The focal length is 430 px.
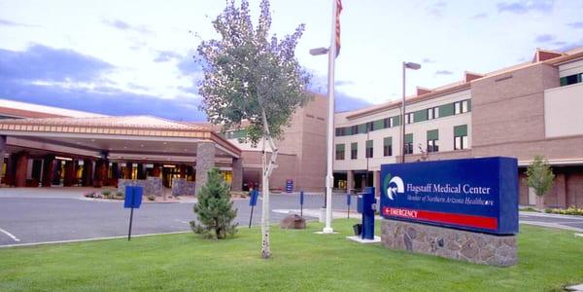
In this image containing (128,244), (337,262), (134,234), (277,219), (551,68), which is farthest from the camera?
(551,68)

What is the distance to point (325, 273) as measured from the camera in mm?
7855

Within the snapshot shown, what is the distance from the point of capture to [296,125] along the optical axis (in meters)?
70.9

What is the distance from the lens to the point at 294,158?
231 ft

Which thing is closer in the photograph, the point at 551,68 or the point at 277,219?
the point at 277,219

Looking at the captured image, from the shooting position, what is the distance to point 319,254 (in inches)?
390

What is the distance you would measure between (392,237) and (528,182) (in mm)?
27805

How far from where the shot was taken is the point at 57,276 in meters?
7.35

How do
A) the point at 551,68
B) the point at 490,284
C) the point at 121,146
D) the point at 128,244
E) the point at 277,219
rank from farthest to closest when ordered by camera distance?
the point at 121,146 > the point at 551,68 > the point at 277,219 > the point at 128,244 > the point at 490,284

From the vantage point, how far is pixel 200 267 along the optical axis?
8.14 meters

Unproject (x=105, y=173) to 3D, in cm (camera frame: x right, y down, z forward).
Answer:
(-2569, 382, 5928)

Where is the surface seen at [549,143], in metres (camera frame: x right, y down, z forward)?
(22.81, -0.21, 37.97)

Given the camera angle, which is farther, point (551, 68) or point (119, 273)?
point (551, 68)

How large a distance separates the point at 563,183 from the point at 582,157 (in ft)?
12.5

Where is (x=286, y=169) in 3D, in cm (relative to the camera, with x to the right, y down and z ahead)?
(-87, 386, 6962)

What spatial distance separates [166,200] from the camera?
33344mm

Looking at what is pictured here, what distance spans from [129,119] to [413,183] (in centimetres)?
3745

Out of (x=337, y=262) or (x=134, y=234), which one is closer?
(x=337, y=262)

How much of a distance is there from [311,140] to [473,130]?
1207 inches

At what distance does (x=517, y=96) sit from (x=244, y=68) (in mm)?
38460

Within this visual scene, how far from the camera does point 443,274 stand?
7.93 metres

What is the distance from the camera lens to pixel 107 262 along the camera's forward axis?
29.4 feet

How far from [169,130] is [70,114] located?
4257cm
